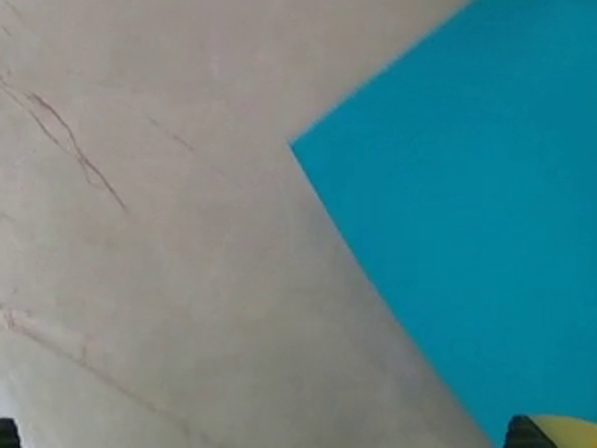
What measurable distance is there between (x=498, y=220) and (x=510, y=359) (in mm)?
25

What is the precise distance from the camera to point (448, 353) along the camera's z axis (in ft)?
0.477

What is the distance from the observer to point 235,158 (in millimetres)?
156

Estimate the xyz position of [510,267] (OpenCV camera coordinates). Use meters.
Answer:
(0.038, 0.008, 0.145)

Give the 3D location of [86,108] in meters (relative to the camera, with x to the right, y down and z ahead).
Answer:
(-0.044, -0.024, 0.158)

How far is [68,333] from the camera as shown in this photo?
151 mm

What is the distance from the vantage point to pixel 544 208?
146 mm

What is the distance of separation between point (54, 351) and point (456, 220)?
80 millimetres

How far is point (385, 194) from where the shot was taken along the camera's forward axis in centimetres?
14.8

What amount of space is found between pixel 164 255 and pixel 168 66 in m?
0.039

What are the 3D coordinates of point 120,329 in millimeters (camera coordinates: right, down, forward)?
(-34, 20, 151)

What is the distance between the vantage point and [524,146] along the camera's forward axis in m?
0.147

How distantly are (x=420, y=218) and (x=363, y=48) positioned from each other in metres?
0.038

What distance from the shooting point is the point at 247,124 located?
0.157m

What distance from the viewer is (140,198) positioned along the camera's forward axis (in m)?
0.155

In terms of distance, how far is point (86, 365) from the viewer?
15.0 cm

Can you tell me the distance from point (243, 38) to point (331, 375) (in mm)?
69

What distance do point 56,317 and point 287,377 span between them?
4.6 cm
